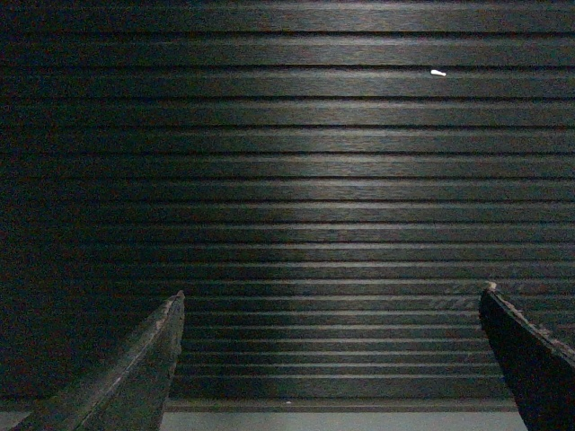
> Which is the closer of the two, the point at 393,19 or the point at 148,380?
The point at 148,380.
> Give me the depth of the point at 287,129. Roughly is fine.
297 mm.
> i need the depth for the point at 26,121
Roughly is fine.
291 mm.
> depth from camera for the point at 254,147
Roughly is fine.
302 mm.
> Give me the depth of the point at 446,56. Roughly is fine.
269 mm.
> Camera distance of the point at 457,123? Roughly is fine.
292 mm.
